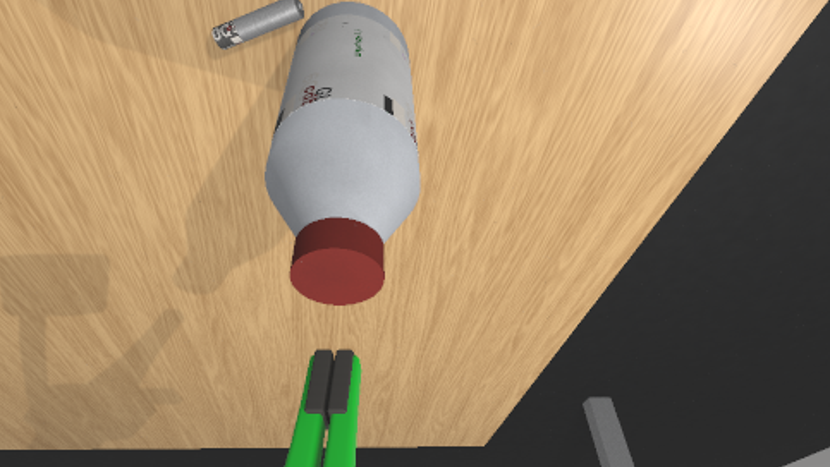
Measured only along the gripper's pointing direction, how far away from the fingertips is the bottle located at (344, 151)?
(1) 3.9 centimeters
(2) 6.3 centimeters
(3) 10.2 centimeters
2
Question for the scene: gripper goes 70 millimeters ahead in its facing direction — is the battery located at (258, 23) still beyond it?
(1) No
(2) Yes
2
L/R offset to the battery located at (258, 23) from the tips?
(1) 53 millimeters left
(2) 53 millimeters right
1
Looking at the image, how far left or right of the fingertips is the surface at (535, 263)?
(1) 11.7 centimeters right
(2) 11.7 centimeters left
1
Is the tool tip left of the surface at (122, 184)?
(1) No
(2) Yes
1
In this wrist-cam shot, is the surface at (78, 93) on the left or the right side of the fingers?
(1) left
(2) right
1
